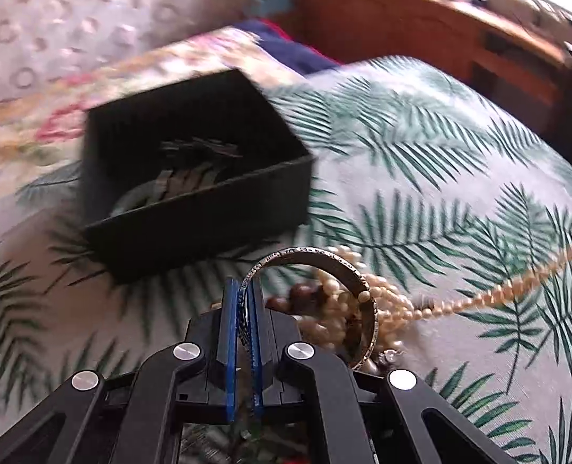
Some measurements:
Question: Let me know the depth of the spot at pixel <455, 3>. Give it in inches. Digits only.
Answer: 38.1

Question: what depth is the spot at pixel <60, 207> at
Give it in inches. Digits only.
Answer: 8.4

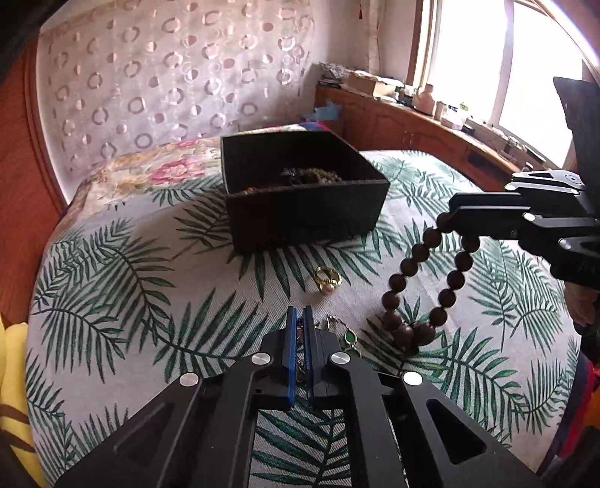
Question: Let me know the depth of the spot at pixel <387, 261>. Give it in inches. Digits only.
Answer: 7.3

Question: what depth is the spot at pixel <141, 120> at
Give it in inches. Digits only.
Answer: 49.5

